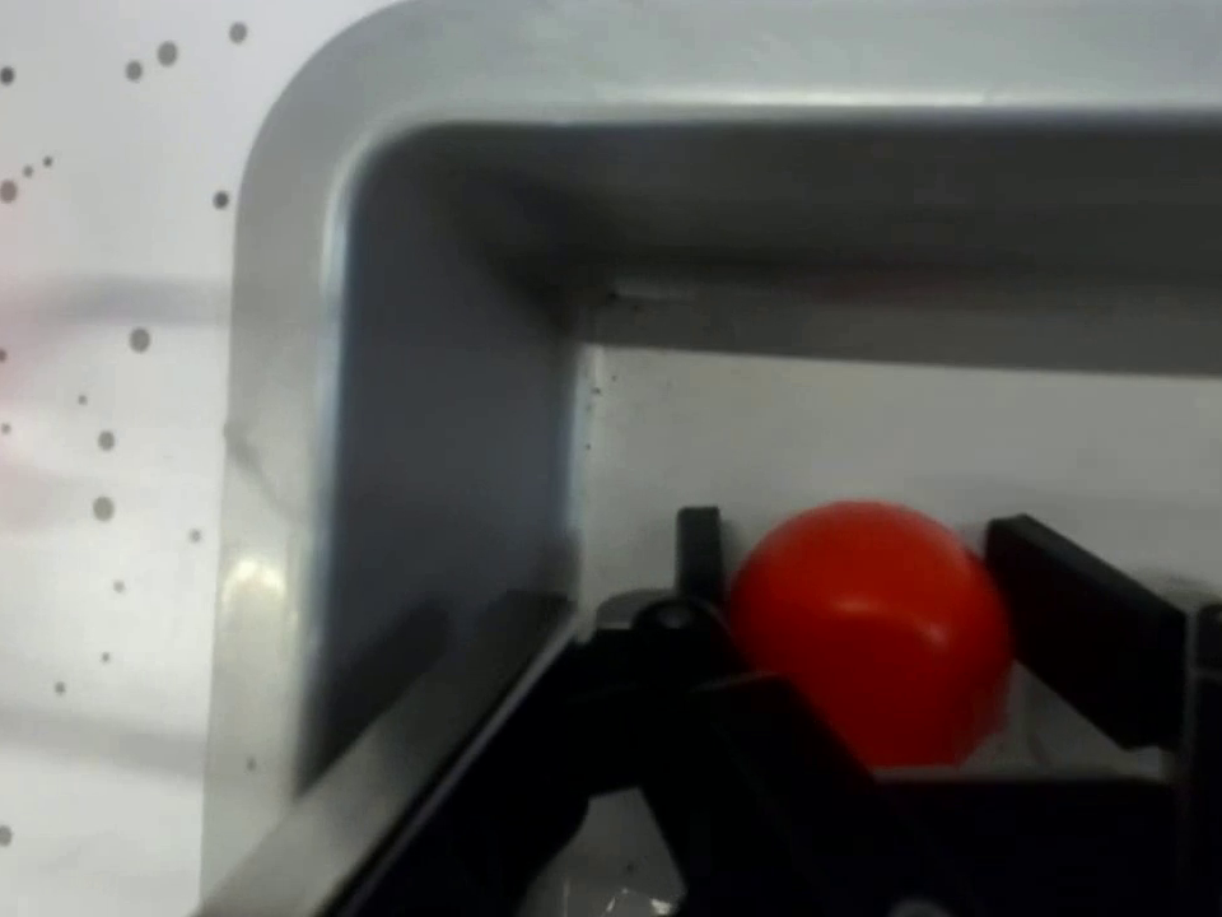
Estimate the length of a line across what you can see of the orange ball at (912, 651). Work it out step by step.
Physical size ~ 4.6 cm
Opposite edges: (773, 530), (997, 725)
Apparent size = sqrt((997 - 773)**2 + (725 - 530)**2) = 297 px
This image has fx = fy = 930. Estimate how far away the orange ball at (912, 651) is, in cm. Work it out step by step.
Distance = focal length * physical size / apparent size = 930 * 4.6 / 297 = 14.4 cm
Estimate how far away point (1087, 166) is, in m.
0.110
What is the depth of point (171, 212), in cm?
12.0
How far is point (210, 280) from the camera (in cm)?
11.9
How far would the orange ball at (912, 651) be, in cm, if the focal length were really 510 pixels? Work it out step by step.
Distance = focal length * physical size / apparent size = 510 * 4.6 / 297 = 7.9 cm
